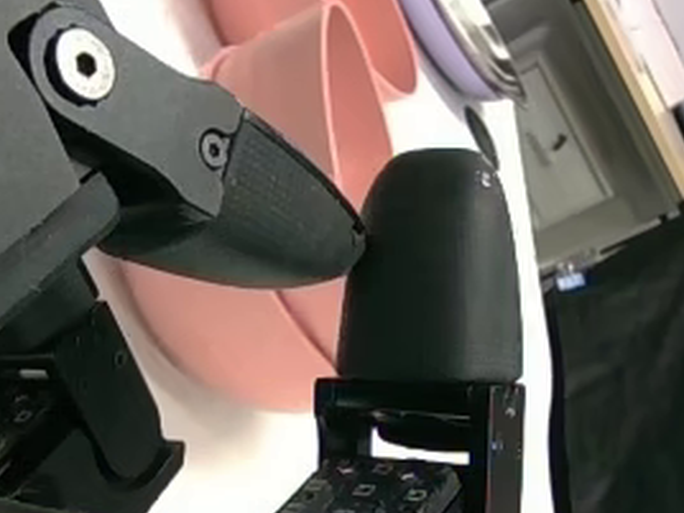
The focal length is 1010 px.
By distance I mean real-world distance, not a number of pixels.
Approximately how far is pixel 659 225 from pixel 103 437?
3.676ft

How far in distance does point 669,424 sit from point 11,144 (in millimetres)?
980

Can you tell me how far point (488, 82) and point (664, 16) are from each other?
153.4cm

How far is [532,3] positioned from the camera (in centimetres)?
188.3

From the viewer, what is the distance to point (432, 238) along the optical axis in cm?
13.4

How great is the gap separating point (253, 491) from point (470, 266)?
0.717ft

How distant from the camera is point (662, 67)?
203.6cm

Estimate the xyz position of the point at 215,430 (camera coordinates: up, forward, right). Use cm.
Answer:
(-5.7, 32.8, -4.1)

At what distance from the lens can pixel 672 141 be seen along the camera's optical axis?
1938 mm

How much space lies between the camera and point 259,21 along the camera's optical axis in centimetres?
43.3

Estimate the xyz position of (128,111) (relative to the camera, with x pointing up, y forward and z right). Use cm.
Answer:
(1.3, 9.4, -1.9)

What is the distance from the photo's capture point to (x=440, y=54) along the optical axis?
0.74 m

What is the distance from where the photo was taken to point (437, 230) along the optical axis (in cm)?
13.5

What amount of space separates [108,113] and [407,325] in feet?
0.17

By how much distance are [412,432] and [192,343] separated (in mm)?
182

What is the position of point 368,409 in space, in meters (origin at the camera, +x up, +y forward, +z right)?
(-0.021, 0.134, 0.004)

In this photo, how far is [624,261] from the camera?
1.14 metres

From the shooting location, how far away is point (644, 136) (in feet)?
6.36
